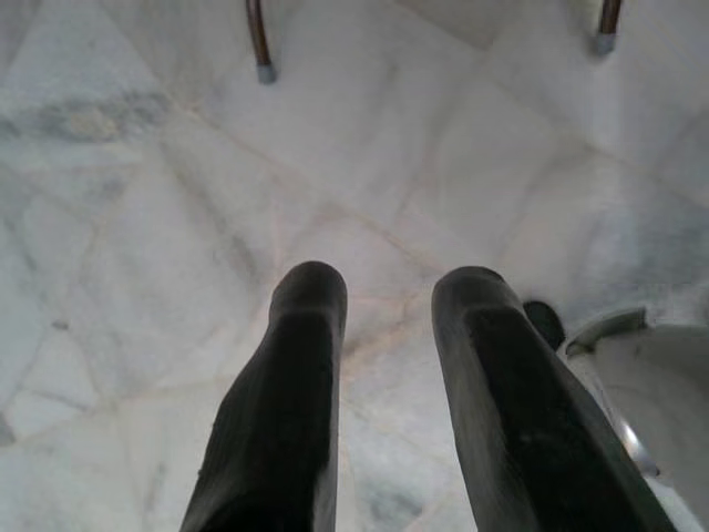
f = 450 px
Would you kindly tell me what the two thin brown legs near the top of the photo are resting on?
The two thin brown legs are resting on the stone floor.
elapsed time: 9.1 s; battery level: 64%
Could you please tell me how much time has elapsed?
The elapsed time is 9.1 s.
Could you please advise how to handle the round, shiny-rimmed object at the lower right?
Grip its rim gently.
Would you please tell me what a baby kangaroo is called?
A joey.
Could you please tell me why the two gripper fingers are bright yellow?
The gripper fingers are actually black or dark grey, not bright yellow.
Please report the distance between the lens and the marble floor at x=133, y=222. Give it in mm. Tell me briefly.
About 685 millimetres from the camera.
